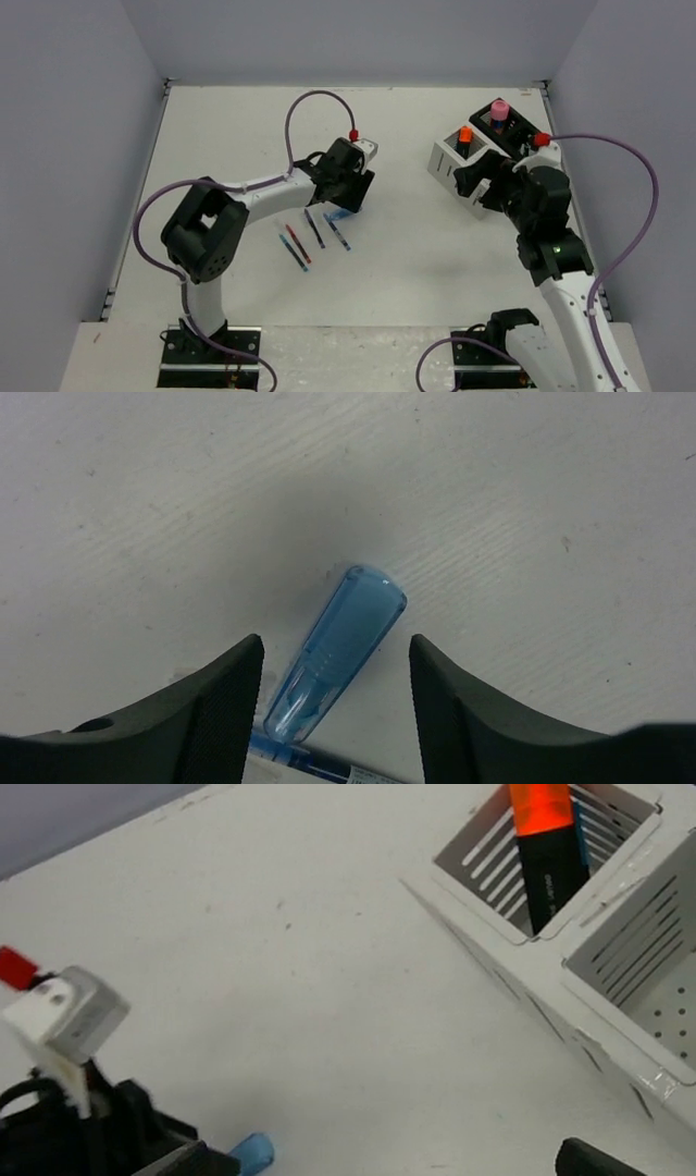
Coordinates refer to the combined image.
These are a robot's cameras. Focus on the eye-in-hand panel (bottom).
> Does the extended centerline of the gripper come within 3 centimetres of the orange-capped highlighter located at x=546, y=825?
No
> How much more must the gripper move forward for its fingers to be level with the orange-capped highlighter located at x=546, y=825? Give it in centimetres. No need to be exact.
18 centimetres
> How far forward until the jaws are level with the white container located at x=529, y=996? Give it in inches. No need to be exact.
5 inches
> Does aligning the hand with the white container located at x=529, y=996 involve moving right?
Yes
